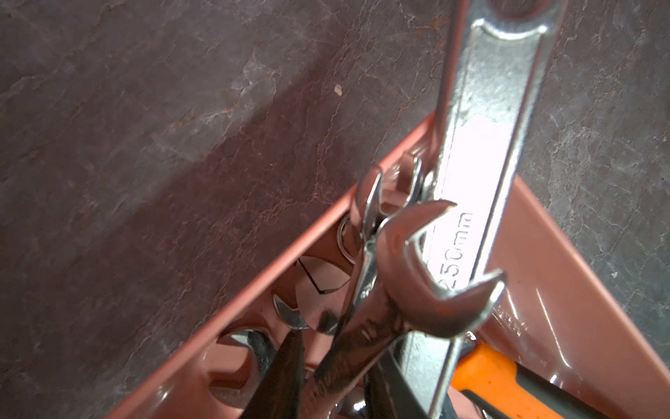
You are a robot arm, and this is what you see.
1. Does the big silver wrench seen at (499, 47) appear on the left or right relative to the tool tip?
right
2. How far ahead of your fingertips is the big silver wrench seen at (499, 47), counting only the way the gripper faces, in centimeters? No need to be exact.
1 cm
